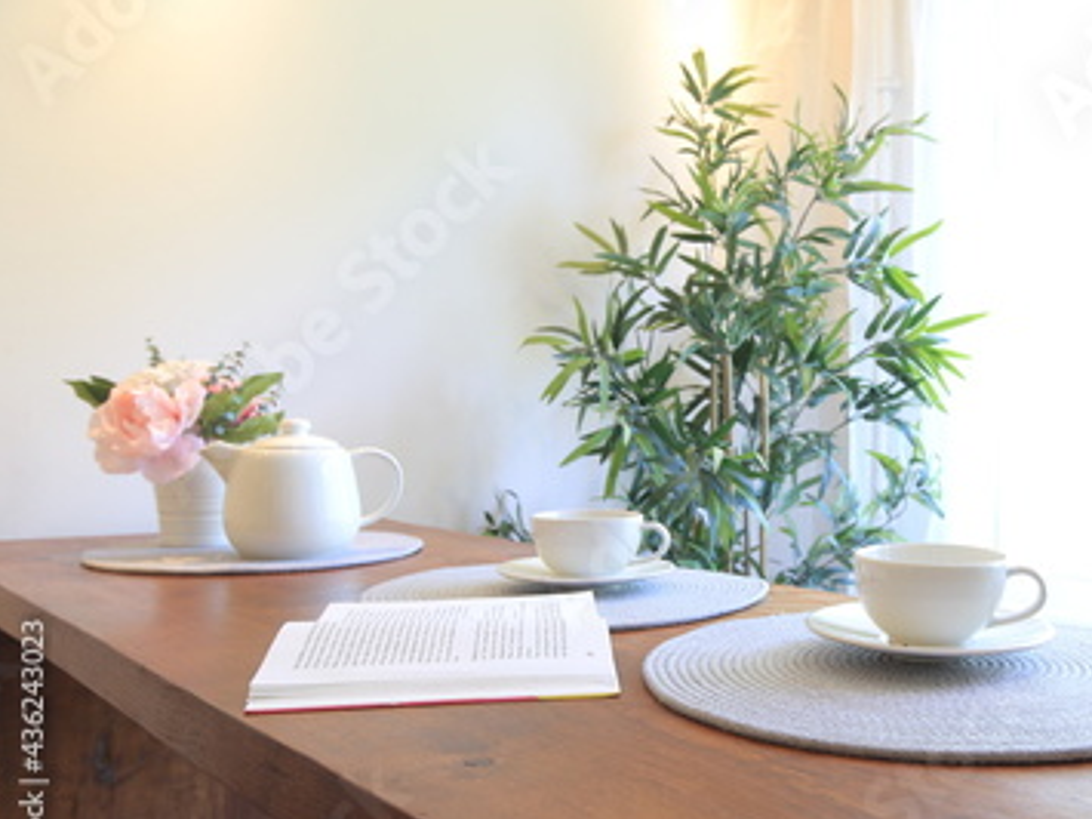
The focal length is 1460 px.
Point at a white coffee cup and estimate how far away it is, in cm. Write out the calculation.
Position in the image: (939, 592)
Opposite edges: (859, 586), (1047, 595)
Apparent size = sqrt((1047 - 859)^2 + (595 - 586)^2) = 188 px
Physical size: about 12.0 cm
Distance from the camera = focal length * physical size / apparent size = 1460 * 12.0 / 188 = 93.2 cm
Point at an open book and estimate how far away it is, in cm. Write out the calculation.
Position in the image: (438, 654)
Opposite edges: (259, 669), (610, 641)
Apparent size = sqrt((610 - 259)^2 + (669 - 641)^2) = 352 px
Physical size: about 23.7 cm
Distance from the camera = focal length * physical size / apparent size = 1460 * 23.7 / 352 = 98.3 cm
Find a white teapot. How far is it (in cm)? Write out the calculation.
Position in the image: (296, 494)
Opposite edges: (229, 494), (401, 497)
Apparent size = sqrt((401 - 229)^2 + (497 - 494)^2) = 172 px
Physical size: about 17.6 cm
Distance from the camera = focal length * physical size / apparent size = 1460 * 17.6 / 172 = 149.4 cm
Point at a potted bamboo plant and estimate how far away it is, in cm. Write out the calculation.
Position in the image: (761, 343)
Opposite edges: (749, 72), (767, 577)
Apparent size = sqrt((767 - 749)^2 + (577 - 72)^2) = 505 px
Physical size: about 84.2 cm
Distance from the camera = focal length * physical size / apparent size = 1460 * 84.2 / 505 = 243.4 cm
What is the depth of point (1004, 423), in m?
2.49
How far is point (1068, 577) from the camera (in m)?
2.44
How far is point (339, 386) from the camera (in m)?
2.15
